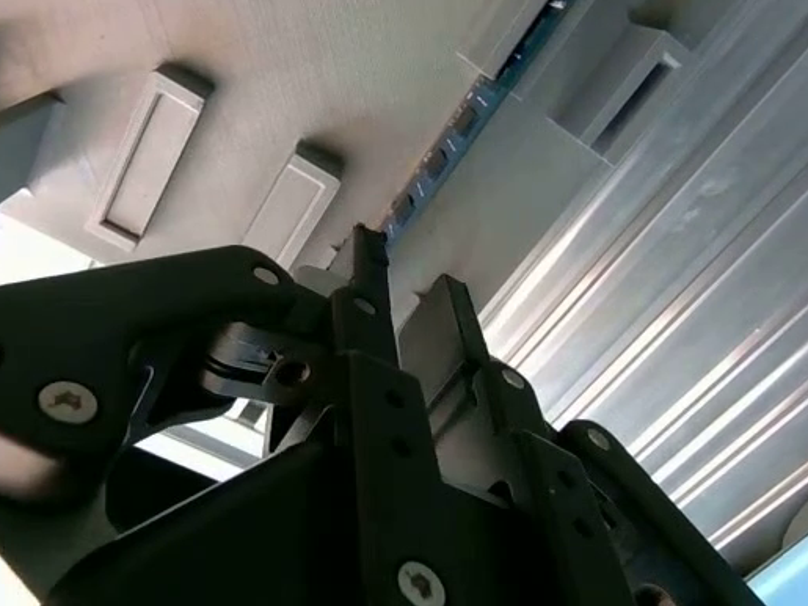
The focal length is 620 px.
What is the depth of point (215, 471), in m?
0.284
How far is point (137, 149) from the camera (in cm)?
19.3
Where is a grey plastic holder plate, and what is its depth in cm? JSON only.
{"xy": [173, 101], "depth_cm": 18.5}
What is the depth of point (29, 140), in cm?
18.7
